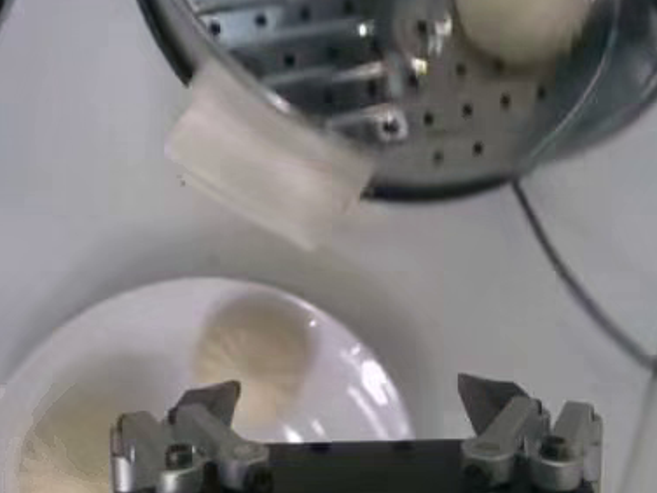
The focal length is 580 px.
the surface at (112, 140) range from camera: 17 inches
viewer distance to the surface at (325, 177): 10 inches
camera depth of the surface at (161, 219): 17 inches
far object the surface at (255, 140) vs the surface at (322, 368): the surface at (322, 368)
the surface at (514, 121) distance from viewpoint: 13 inches
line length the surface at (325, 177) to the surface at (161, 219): 9 inches
